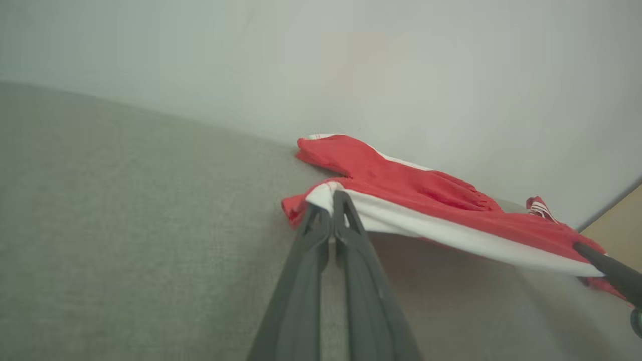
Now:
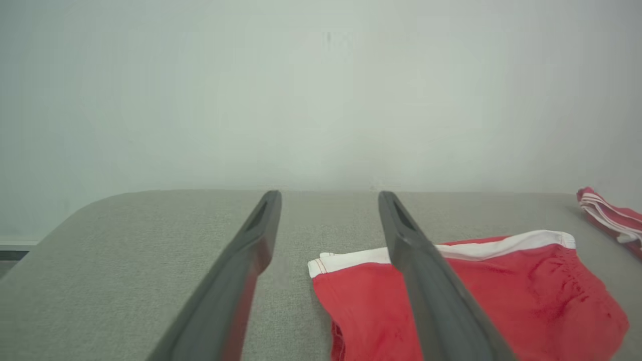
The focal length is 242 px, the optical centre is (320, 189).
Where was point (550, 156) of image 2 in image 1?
[502, 180]
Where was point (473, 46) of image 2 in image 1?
[470, 47]
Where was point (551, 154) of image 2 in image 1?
[504, 178]
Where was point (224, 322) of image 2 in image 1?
on the gripper
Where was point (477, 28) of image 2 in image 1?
[479, 28]
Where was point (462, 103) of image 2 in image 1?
[443, 104]
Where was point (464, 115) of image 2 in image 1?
[441, 117]
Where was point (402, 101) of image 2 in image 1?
[387, 82]
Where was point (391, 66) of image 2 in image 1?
[386, 39]
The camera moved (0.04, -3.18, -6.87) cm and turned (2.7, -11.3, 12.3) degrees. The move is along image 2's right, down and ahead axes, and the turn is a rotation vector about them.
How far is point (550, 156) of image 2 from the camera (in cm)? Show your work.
Match in image 1: (502, 180)
Lens distortion: too large to triangulate
Depth ≈ 66.7 cm
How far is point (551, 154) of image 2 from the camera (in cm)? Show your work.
Match in image 1: (504, 178)
Lens distortion: too large to triangulate
Depth ≈ 66.3 cm
